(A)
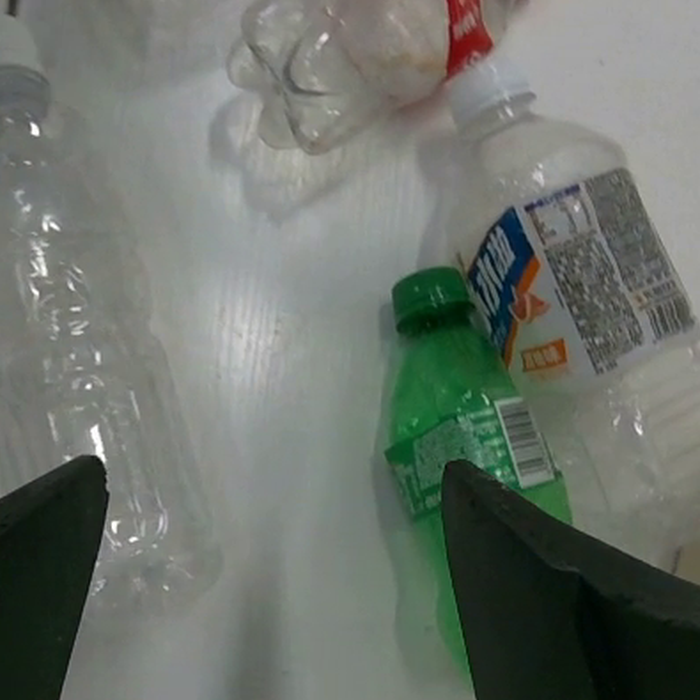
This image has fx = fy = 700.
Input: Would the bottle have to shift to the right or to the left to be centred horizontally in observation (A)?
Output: right
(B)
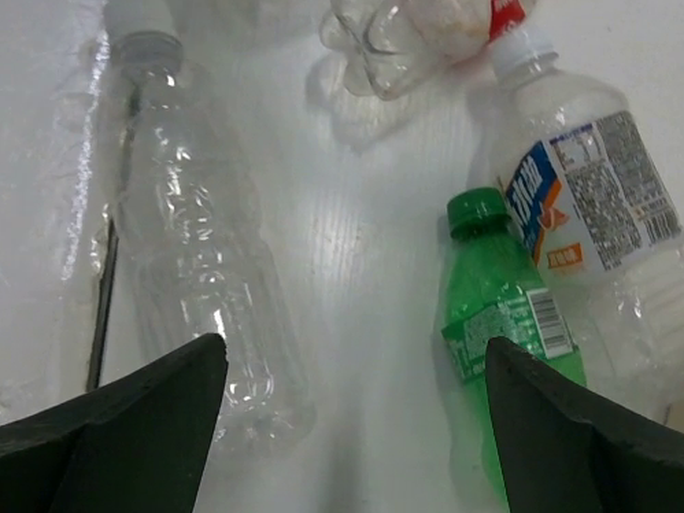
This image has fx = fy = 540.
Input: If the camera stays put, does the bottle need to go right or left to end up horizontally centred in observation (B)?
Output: right
